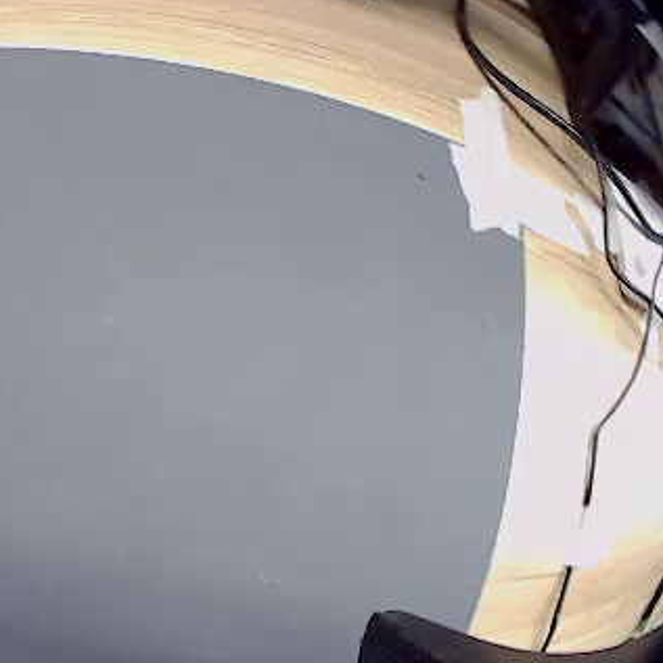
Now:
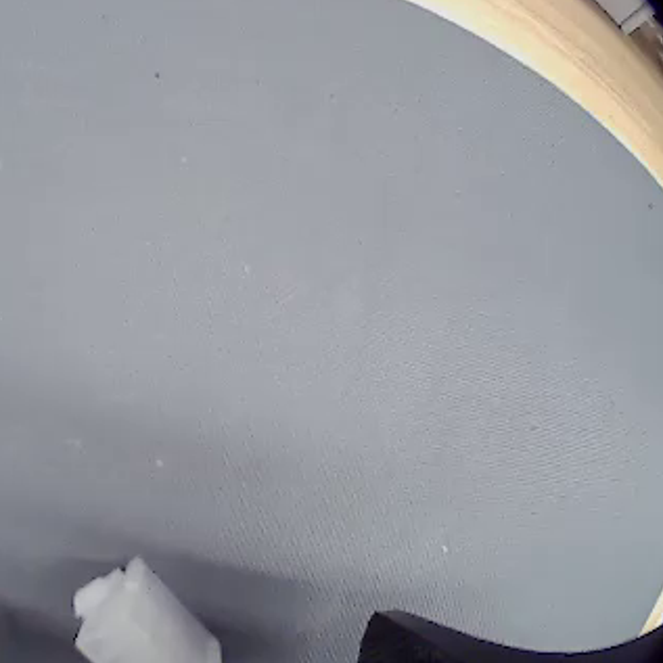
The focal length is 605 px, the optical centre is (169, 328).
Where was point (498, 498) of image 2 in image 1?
[146, 295]
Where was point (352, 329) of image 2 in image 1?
[49, 215]
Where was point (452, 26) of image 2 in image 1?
[140, 63]
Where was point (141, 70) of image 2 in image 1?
out of view
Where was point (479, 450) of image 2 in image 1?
[125, 267]
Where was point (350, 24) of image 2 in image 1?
[73, 81]
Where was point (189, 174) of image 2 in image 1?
out of view
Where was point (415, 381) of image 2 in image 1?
[81, 234]
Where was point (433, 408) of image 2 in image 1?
[93, 246]
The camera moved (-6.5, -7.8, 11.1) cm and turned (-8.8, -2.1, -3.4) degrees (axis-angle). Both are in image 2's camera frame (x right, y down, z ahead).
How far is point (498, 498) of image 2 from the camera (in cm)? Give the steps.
Same point in image 1: (146, 295)
Lens distortion: too large to triangulate
Depth ≈ 9.5 cm
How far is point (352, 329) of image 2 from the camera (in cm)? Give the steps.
Same point in image 1: (49, 215)
Lens distortion: too large to triangulate
Depth ≈ 9.9 cm
